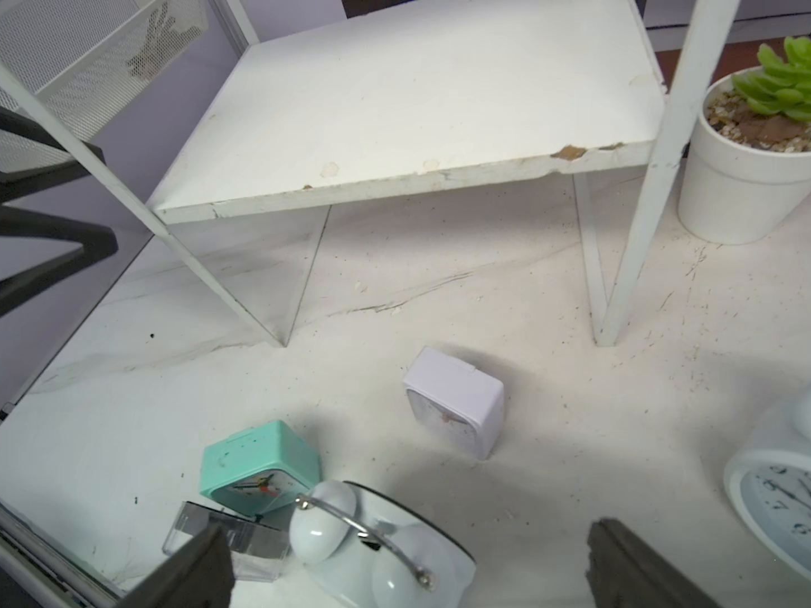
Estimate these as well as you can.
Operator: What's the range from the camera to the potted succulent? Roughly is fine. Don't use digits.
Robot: Nine inches
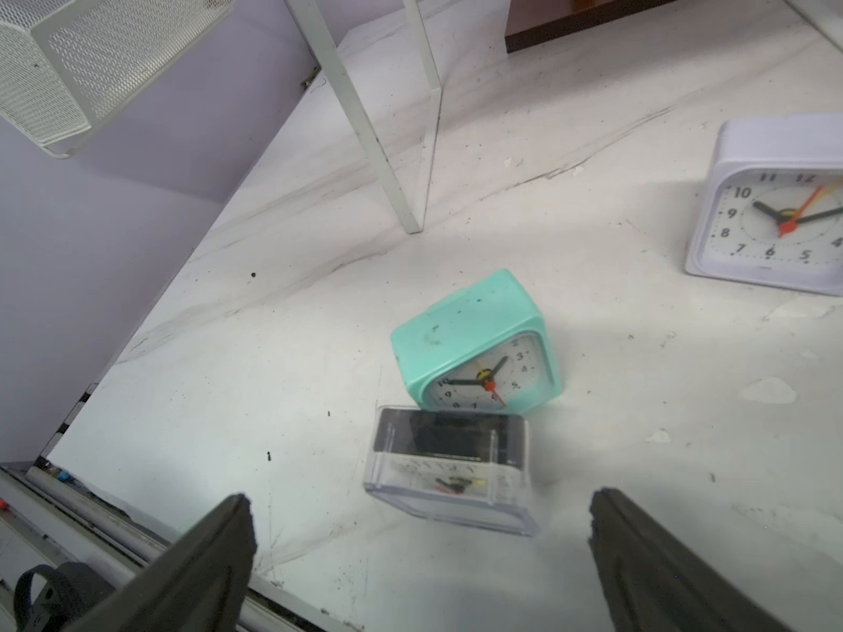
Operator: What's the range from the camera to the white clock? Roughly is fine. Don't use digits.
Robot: Five inches
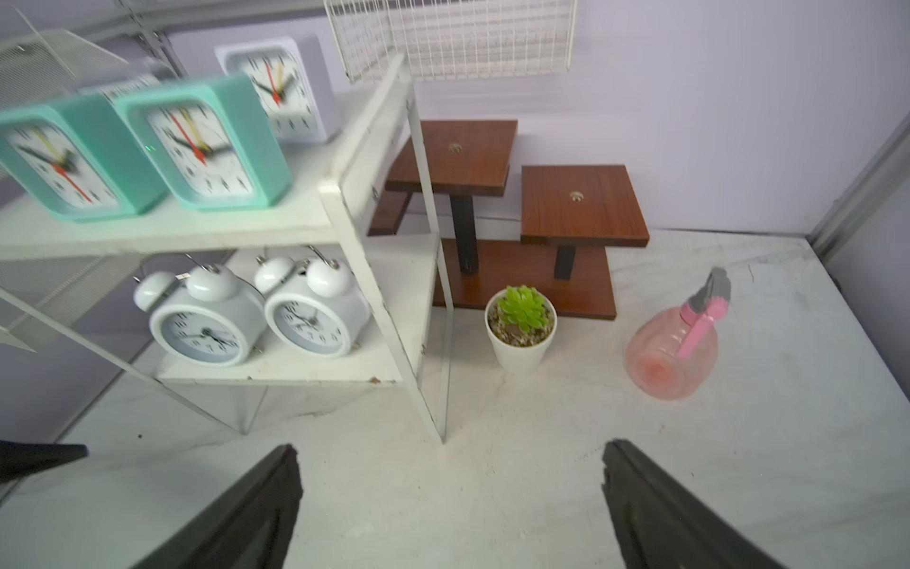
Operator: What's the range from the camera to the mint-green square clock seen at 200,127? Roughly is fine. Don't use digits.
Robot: Seven inches
